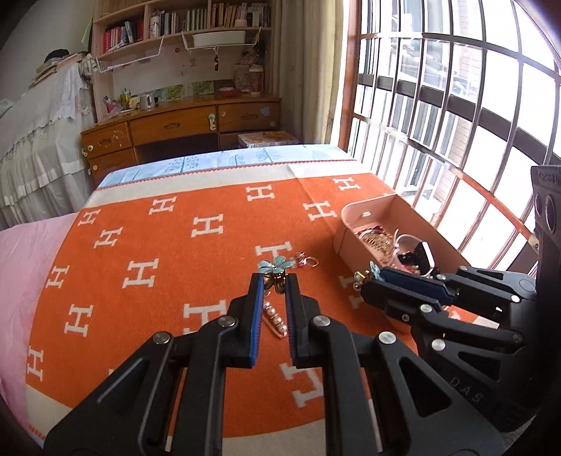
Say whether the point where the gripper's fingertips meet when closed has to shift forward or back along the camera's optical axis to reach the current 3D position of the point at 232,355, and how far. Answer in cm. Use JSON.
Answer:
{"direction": "back", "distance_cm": 6.6}

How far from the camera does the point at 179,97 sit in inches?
51.81

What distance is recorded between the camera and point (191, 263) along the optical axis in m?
0.248

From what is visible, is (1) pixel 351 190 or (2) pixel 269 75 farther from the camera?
(2) pixel 269 75

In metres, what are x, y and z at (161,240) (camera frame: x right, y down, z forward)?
(-0.161, 0.028, 0.278)

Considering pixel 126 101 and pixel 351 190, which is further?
pixel 126 101

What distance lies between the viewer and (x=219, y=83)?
4.471 feet

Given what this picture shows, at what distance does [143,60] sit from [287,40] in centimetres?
104.5

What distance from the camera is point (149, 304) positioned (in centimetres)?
19.8

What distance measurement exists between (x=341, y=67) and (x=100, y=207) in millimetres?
858

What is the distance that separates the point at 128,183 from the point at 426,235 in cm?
58.6

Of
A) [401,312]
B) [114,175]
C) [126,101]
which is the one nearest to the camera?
[401,312]

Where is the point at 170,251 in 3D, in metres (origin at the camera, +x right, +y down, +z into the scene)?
(-0.138, 0.040, 0.262)

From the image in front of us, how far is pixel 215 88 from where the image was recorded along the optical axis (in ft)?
4.516

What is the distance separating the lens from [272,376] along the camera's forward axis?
151 mm

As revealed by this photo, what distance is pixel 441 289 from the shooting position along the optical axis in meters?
0.104

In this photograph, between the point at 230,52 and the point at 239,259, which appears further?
the point at 230,52

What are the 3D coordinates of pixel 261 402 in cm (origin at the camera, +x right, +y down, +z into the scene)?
(-1.0, 15.1, 13.1)

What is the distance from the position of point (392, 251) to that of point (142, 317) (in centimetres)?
29.6

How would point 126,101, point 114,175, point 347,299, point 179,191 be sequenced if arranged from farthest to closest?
point 126,101
point 114,175
point 179,191
point 347,299

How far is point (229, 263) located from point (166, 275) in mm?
80

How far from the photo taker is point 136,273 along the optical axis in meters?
0.228

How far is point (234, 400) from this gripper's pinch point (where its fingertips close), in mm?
120

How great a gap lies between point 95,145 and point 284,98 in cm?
114.2

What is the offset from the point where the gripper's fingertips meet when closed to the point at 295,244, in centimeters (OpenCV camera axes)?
(2.8, -0.4, 15.1)

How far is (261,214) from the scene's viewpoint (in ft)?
1.078

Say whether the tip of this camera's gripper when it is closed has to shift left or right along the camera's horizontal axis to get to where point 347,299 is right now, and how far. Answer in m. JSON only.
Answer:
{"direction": "right", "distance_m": 0.081}
